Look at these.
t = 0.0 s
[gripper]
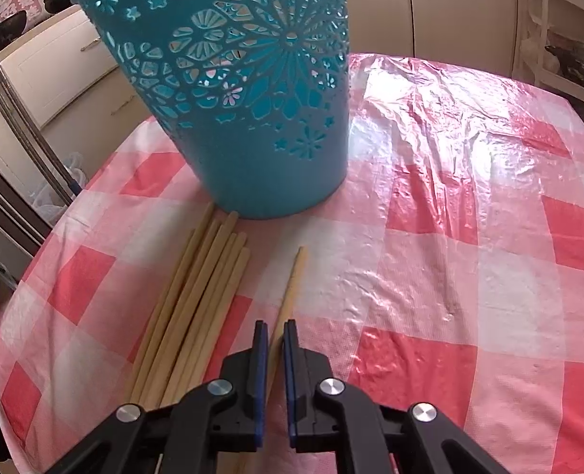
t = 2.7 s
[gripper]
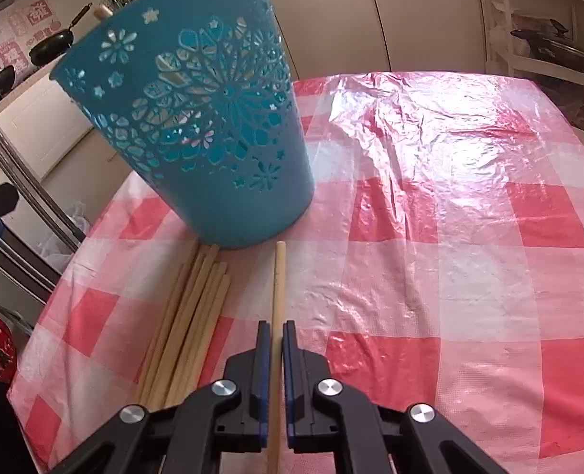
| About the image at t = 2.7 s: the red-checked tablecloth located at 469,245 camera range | 14.4cm. |
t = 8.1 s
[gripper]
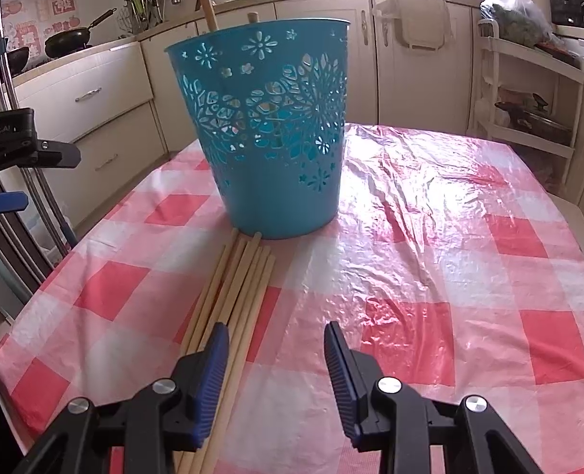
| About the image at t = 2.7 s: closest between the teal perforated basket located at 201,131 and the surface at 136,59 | The surface at 136,59. |
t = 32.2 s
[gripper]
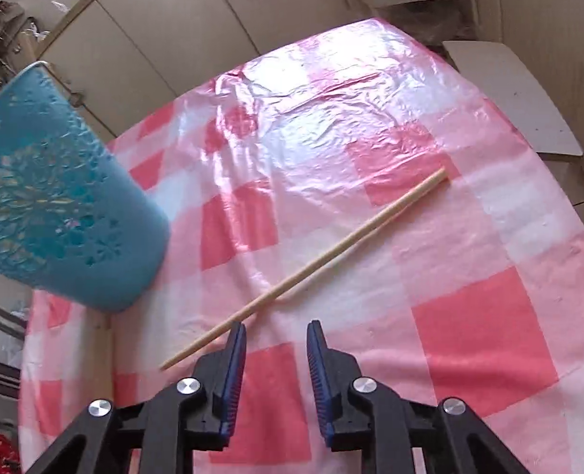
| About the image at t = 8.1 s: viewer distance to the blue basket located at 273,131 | 17.4cm. |
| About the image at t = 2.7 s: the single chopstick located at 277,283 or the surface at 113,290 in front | The single chopstick located at 277,283. |
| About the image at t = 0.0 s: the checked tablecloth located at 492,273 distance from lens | 12.4cm. |
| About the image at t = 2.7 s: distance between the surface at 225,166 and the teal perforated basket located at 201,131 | 2.5cm. |
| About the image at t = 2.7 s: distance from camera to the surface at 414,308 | 13.2cm. |
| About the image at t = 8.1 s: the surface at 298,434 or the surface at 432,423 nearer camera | The surface at 432,423. |
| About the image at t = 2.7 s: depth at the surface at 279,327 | 12.3cm. |
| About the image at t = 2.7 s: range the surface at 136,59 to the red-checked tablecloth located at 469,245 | 18.7cm. |
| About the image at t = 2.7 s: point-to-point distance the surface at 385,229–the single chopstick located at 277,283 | 7.4cm. |
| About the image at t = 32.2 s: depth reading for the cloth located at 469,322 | 10.3cm. |
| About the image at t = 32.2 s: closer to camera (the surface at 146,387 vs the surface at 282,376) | The surface at 282,376. |
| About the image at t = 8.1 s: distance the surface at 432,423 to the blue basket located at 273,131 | 16.9cm. |
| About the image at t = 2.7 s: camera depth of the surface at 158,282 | 19.7cm. |
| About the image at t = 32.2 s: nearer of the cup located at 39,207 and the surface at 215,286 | The cup located at 39,207. |
